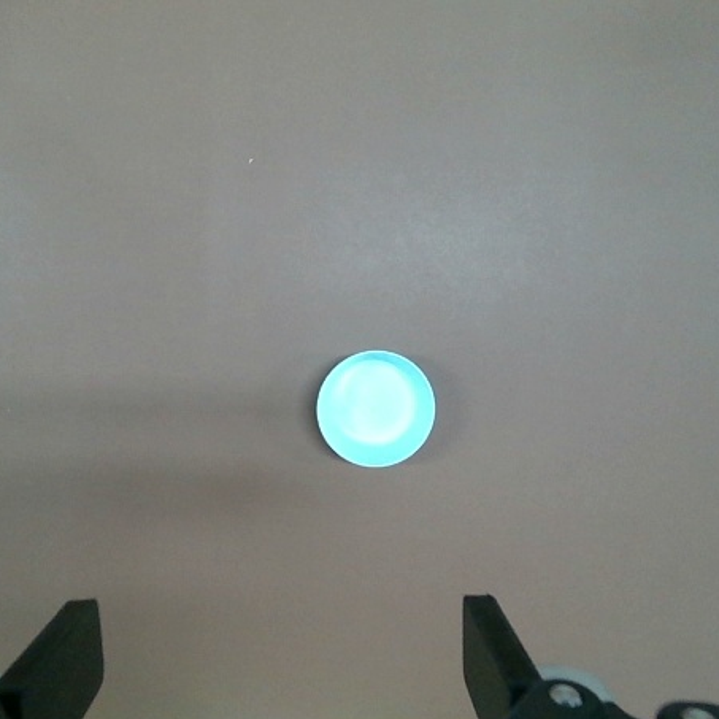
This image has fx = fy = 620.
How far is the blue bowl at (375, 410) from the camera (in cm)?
64.1
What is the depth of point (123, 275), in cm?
65.2
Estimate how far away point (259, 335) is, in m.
0.658
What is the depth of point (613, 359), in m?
0.655
